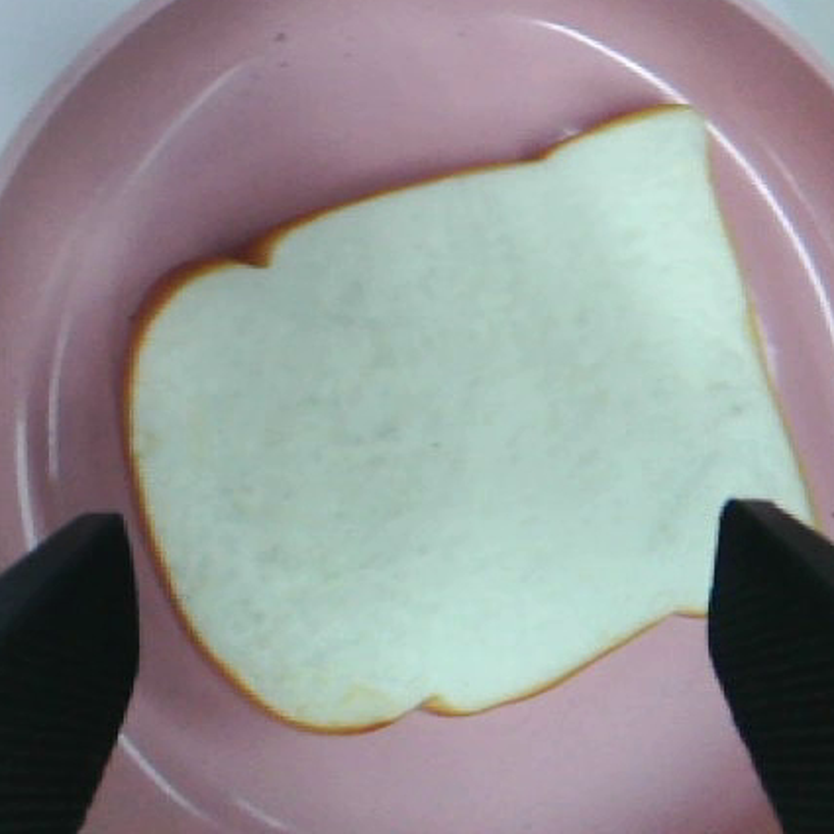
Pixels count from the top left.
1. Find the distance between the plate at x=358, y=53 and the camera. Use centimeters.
Its depth is about 20 cm.
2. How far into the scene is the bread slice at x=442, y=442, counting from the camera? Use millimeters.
Looks like 183 mm.
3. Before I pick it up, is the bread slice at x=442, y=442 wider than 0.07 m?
yes
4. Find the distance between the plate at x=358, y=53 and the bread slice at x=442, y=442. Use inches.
It's about 3 in.
